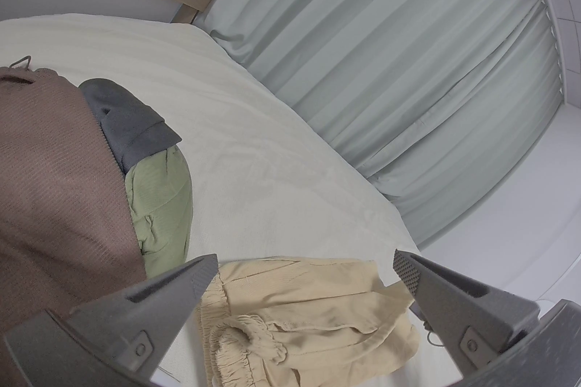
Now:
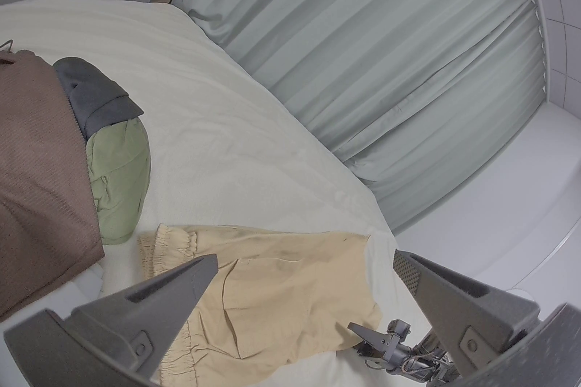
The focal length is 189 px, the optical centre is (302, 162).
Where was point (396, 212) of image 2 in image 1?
[422, 226]
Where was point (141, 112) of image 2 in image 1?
[179, 139]
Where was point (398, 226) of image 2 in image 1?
[424, 241]
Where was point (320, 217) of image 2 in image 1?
[354, 238]
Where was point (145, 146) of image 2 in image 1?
[187, 177]
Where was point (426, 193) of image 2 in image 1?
[451, 206]
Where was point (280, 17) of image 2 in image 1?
[301, 36]
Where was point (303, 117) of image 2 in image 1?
[327, 135]
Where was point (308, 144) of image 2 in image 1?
[334, 162]
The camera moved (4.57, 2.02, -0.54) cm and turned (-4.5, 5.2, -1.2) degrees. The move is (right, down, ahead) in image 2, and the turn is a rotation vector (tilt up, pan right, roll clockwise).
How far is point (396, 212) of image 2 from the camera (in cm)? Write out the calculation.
Match in image 1: (422, 226)
Lens distortion: too large to triangulate
Depth ≈ 182.4 cm
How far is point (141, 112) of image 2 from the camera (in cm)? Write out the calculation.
Match in image 1: (179, 139)
Lens distortion: too large to triangulate
Depth ≈ 21.8 cm
